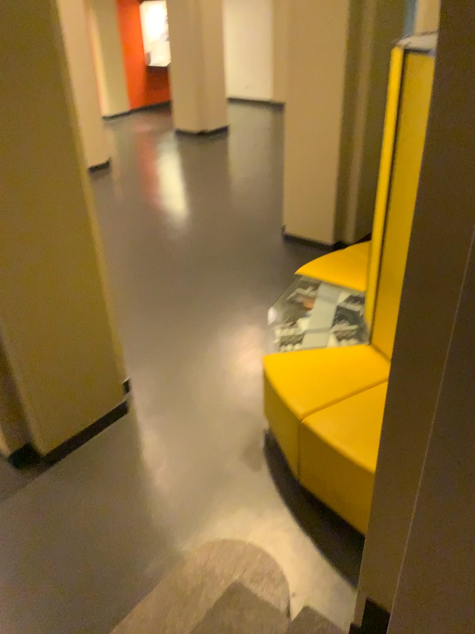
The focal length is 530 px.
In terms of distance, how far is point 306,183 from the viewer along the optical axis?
473 cm

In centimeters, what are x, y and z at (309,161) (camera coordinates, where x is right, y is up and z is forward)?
(64, 130, 462)

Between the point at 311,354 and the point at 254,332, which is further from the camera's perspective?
the point at 254,332

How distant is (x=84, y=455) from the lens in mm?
2924

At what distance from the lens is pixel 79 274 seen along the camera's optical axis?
2.63 m

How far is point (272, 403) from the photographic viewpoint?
264 cm

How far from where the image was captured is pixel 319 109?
4.38 meters

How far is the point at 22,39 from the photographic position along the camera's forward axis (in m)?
2.06

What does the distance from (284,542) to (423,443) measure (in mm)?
1577

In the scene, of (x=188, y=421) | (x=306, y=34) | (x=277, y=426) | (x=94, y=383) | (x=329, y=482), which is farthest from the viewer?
(x=306, y=34)

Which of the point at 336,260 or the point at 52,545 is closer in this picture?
the point at 52,545

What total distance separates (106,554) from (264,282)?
274 cm

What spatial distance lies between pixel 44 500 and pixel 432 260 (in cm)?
243

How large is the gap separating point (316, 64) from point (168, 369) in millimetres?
2684

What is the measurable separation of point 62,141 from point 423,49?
5.18 ft

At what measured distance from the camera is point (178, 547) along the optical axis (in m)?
2.41

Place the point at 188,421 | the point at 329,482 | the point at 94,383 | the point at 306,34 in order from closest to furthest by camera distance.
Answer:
1. the point at 329,482
2. the point at 94,383
3. the point at 188,421
4. the point at 306,34

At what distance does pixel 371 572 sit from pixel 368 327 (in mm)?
1508

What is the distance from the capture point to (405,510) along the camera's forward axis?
1.18m

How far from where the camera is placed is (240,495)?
2658mm

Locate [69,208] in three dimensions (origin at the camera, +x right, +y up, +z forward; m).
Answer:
(-0.79, 0.48, 2.50)

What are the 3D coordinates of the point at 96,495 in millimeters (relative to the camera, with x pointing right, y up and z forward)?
(-713, -942, 2689)

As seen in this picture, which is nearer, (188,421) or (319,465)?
(319,465)
